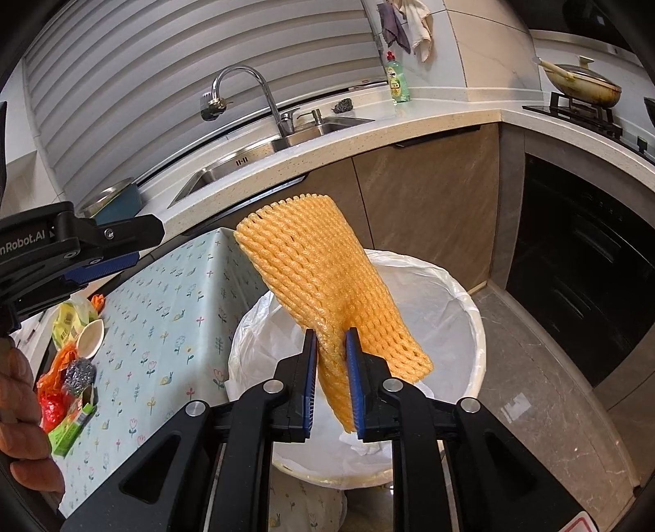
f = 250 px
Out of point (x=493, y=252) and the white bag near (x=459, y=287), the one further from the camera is point (x=493, y=252).
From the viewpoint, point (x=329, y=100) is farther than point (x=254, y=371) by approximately 24.2 inches.
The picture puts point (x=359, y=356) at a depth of 3.6 inches.
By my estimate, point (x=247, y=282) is 17.5 inches from the camera.
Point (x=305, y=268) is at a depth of 5.0 inches.
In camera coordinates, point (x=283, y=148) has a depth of 33.7 inches.
